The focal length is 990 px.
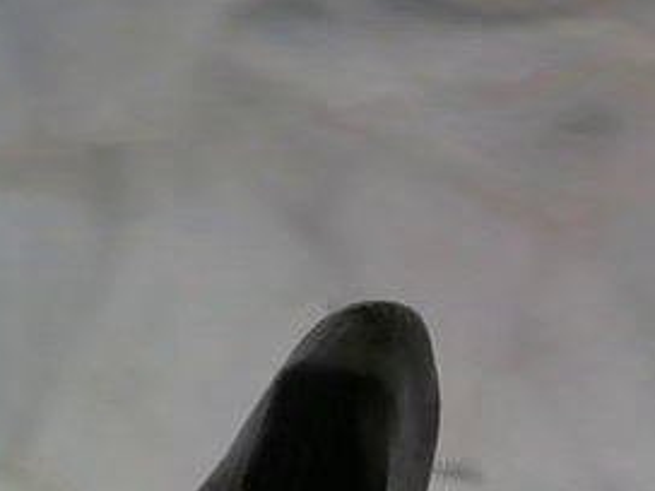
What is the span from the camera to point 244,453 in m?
0.07

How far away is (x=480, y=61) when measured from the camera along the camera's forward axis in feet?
2.59

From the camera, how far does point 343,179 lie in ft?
2.69

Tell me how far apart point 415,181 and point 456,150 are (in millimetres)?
42

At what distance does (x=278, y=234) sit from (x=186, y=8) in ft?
0.70

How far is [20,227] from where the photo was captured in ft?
3.01

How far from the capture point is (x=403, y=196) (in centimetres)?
80.0

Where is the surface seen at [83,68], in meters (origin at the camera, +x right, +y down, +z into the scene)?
(-0.208, -0.154, 0.902)

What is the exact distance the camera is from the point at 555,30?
77.1 cm

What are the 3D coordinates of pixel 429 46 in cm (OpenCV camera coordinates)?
(8.6, -16.3, 80.5)

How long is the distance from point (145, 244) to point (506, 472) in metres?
0.37

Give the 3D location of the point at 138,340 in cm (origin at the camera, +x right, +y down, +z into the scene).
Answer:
(-15.6, 8.2, 86.4)

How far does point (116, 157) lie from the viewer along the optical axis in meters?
0.88

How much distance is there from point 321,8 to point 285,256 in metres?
0.21

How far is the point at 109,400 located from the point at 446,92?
387 mm

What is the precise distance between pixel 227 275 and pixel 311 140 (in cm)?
13.3

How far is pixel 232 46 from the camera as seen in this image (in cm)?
85.6

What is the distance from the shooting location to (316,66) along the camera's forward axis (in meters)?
0.83
